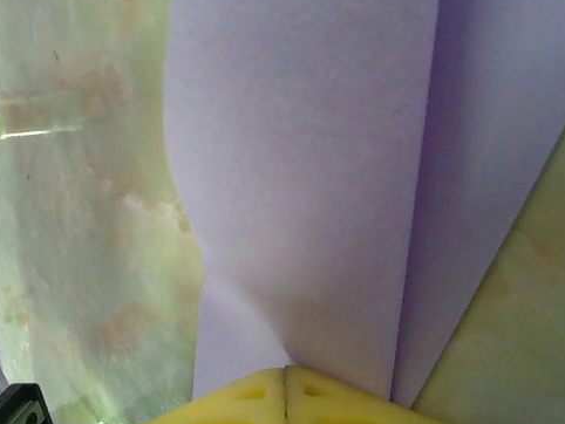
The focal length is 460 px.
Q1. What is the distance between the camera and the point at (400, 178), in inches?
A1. 2.6 in.

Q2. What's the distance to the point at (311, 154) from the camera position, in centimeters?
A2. 7.6 cm.

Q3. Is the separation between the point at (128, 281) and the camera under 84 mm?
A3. Nope.

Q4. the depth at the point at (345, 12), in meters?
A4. 0.065 m.

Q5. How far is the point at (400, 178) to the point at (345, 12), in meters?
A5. 0.025 m.

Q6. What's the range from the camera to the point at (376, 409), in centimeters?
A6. 7.2 cm.

